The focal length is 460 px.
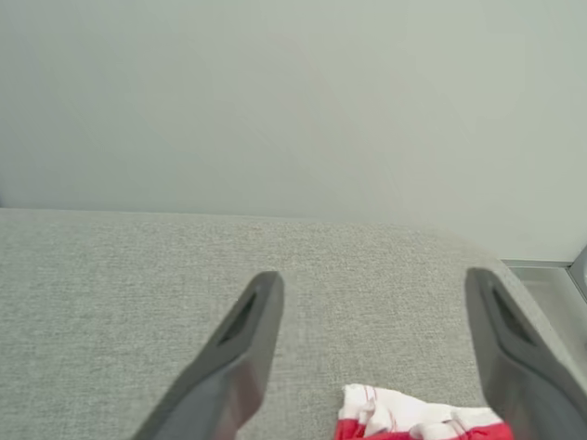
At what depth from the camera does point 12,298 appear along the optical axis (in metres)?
0.246

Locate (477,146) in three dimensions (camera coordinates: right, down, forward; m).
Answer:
(0.257, -0.104, 0.621)

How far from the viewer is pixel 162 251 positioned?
29.1 centimetres

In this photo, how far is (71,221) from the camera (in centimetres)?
30.0

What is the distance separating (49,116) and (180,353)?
1.351ft

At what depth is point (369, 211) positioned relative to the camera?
68.0cm

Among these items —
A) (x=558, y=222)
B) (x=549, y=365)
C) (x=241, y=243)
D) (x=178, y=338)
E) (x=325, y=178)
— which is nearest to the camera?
(x=549, y=365)

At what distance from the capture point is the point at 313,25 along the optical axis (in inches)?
19.54

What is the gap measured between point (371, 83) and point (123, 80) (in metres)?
0.272

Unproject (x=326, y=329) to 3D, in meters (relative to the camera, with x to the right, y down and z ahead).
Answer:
(0.019, 0.063, 0.261)

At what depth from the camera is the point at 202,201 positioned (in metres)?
0.636

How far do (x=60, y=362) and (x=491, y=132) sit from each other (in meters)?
0.571

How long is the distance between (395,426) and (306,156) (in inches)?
17.82

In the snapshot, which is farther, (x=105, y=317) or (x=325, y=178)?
(x=325, y=178)

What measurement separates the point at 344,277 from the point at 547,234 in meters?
0.625

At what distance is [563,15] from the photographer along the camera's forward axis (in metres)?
0.505

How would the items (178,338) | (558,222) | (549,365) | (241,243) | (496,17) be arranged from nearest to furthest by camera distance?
(549,365) < (178,338) < (241,243) < (496,17) < (558,222)

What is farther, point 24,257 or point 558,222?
point 558,222

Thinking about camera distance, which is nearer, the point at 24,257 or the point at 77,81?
the point at 24,257

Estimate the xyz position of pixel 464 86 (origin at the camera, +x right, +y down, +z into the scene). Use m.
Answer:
(0.213, -0.166, 0.557)

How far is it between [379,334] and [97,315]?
6.00 inches

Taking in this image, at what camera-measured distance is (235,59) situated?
0.516m

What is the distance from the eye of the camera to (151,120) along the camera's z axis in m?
0.555
